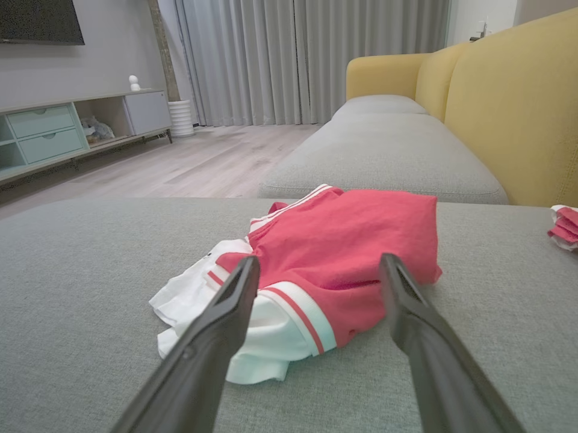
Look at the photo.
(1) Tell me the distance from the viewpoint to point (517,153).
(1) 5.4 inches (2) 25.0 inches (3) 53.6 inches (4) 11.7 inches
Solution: 2
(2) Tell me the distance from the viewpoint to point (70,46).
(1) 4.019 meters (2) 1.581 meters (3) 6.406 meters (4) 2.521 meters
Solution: 4
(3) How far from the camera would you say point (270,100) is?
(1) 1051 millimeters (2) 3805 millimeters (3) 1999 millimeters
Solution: 2
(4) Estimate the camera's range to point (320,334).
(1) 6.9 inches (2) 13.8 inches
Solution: 1
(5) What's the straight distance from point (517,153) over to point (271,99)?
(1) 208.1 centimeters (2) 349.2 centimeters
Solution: 2
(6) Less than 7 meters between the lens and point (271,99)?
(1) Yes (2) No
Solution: 1
